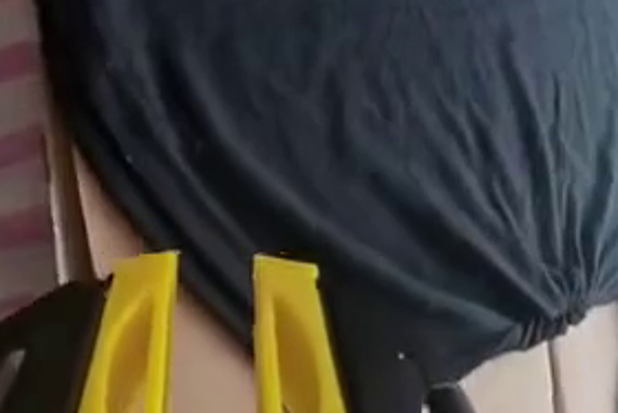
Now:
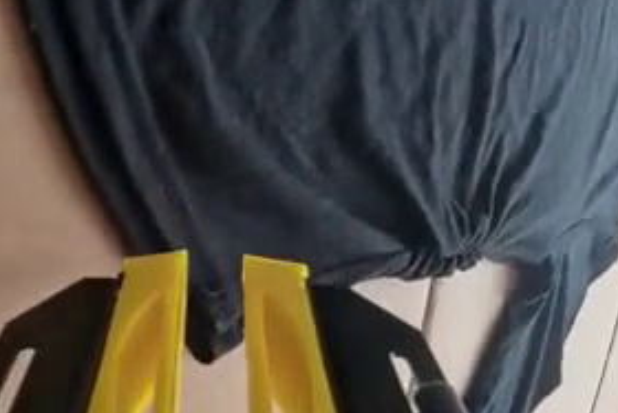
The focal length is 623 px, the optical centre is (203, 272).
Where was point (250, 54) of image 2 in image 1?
[320, 203]
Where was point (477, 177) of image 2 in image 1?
[560, 235]
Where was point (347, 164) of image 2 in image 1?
[437, 264]
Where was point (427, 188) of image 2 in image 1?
[516, 262]
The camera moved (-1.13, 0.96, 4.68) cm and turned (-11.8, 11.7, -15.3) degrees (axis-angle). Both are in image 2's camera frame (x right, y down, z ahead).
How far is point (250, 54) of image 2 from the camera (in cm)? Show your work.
Same point in image 1: (320, 203)
Lens distortion: too large to triangulate
Estimated depth ≈ 33.9 cm
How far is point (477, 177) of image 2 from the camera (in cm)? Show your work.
Same point in image 1: (560, 235)
Lens distortion: too large to triangulate
Estimated depth ≈ 50.5 cm
